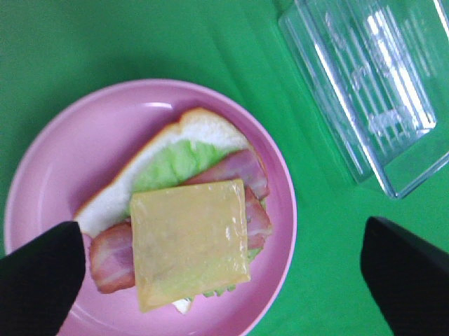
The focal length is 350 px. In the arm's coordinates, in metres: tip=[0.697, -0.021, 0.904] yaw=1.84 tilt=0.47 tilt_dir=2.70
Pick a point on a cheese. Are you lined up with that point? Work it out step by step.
Cheese: at (191, 238)
Spot straight below the gripper: (162, 194)
Offset right in the image: about 0.022 m
Offset up in the image: about -0.033 m
Image right, in the arm's axes = (cos(yaw), sin(yaw)) = (cos(1.84), sin(1.84)) = (-0.266, 0.964)
Image up, in the arm's axes = (-sin(yaw), cos(yaw)) = (-0.964, -0.266)
Move = offset right * image right + offset up * image up = 0.022 * (-0.266, 0.964) + (-0.033) * (-0.964, -0.266) = (0.026, 0.030) m
Target = tip + move = (0.697, -0.021) + (0.026, 0.030) = (0.723, 0.009) m
Distance to move = sqrt(0.026^2 + 0.030^2) = 0.040 m
Lined up (within 0.02 m)? 0.040 >= 0.02, so no
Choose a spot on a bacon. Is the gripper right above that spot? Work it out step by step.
Bacon: at (111, 248)
Spot straight below the gripper: (162, 194)
Offset right in the image: about -0.033 m
Offset up in the image: about -0.036 m
Image right, in the arm's axes = (cos(yaw), sin(yaw)) = (cos(1.84), sin(1.84)) = (-0.266, 0.964)
Image up, in the arm's axes = (-sin(yaw), cos(yaw)) = (-0.964, -0.266)
Move = offset right * image right + offset up * image up = -0.033 * (-0.266, 0.964) + (-0.036) * (-0.964, -0.266) = (0.043, -0.022) m
Target = tip + move = (0.697, -0.021) + (0.043, -0.022) = (0.740, -0.043) m
Distance to move = sqrt(0.043^2 + (-0.022)^2) = 0.048 m
Lined up (within 0.02 m)? 0.048 >= 0.02, so no
